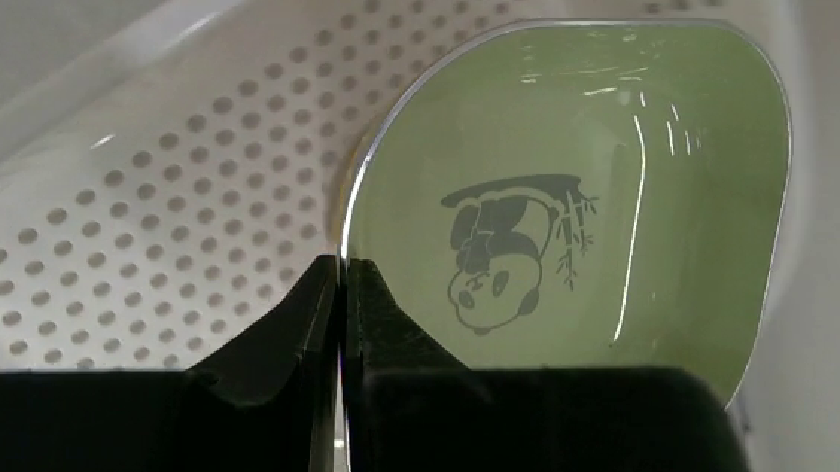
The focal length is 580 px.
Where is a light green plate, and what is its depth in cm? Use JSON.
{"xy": [566, 200], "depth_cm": 17.3}
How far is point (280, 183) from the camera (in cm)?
23.8
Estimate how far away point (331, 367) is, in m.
0.117
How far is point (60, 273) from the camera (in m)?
0.213
